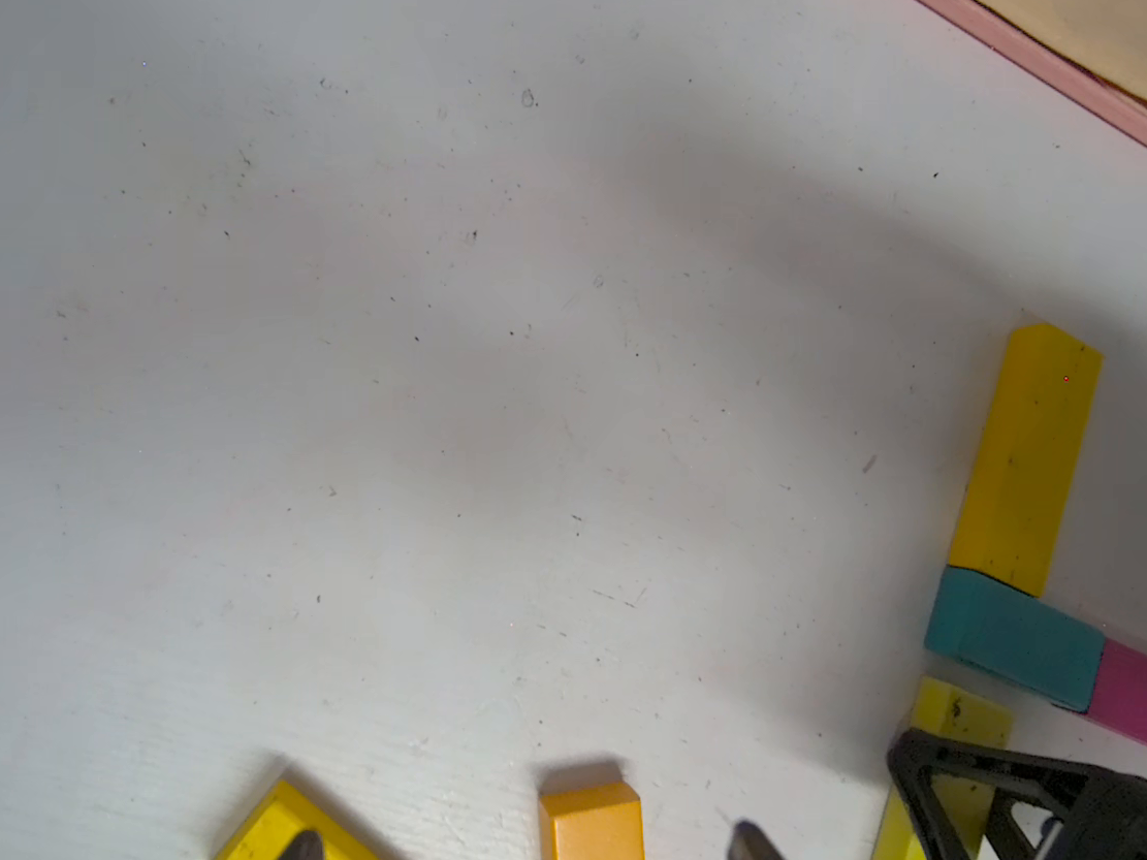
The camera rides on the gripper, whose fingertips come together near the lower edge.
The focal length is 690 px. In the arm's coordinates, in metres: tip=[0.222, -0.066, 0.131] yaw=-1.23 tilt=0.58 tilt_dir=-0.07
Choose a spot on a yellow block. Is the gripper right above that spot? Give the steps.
Yellow block: at (1029, 447)
Where the gripper would land: (421, 663)
Gap right in the image ≈ 0.213 m
Gap up in the image ≈ 0.063 m
Image right, in the arm's axes = (cos(yaw), sin(yaw)) = (cos(-1.23), sin(-1.23)) = (0.334, -0.942)
Image up, in the arm's axes = (-sin(yaw), cos(yaw)) = (0.942, 0.334)
Move = gap right × image right + gap up × image up = 0.213 × (0.334, -0.942) + 0.063 × (0.942, 0.334) = (0.130, -0.180) m
Target = tip + move = (0.222, -0.066) + (0.130, -0.180) = (0.352, -0.246) m
Distance to move = √(0.130² + (-0.180)²) = 0.222 m
Lined up (within 0.02 m)? 0.222 ≥ 0.02, so no
